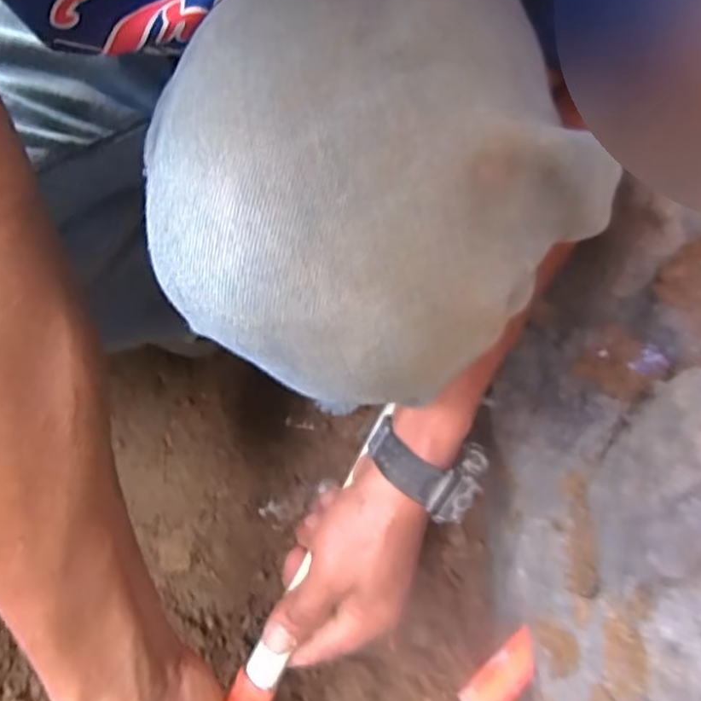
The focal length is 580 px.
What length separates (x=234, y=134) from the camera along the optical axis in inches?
6.03

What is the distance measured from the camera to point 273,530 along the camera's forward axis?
533mm

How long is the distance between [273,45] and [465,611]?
451 millimetres

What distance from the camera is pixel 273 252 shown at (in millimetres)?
152

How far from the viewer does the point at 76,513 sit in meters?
0.261

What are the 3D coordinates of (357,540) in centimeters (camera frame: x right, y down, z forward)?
(0.5, 10.8, 35.5)

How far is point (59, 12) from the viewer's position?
0.229 metres

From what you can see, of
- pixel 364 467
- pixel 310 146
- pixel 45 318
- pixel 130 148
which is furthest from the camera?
pixel 364 467

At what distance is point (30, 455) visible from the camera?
23.6 cm

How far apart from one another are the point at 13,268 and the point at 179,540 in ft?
1.143

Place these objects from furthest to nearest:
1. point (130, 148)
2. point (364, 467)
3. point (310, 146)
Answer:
point (364, 467) → point (130, 148) → point (310, 146)

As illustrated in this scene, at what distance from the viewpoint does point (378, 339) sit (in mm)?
165

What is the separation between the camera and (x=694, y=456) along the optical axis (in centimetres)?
25.4

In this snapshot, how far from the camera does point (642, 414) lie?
28.9 centimetres

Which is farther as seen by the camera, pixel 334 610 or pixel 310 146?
pixel 334 610

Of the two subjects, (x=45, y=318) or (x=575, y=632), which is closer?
(x=45, y=318)

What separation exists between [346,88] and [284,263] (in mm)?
51

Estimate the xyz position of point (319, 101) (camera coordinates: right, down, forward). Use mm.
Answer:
(-8, -67, 150)

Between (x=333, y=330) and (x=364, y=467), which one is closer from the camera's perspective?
(x=333, y=330)

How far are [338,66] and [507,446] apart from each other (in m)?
0.321

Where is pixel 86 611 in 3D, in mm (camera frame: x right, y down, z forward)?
(-121, 118, 289)

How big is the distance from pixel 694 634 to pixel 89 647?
0.884 feet
